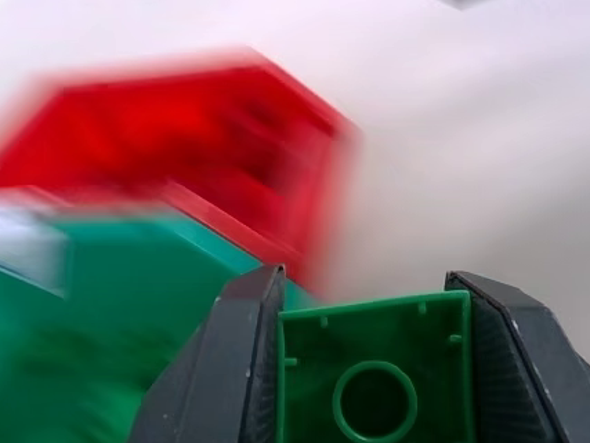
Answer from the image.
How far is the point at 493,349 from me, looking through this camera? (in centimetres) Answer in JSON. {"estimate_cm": 7}
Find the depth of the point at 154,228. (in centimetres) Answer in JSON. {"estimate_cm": 22}
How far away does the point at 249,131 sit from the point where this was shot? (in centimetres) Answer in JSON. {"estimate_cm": 32}
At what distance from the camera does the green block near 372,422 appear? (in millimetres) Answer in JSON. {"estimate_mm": 80}
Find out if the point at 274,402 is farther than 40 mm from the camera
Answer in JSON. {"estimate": true}
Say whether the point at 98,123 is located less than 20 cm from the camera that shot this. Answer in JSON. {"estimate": false}
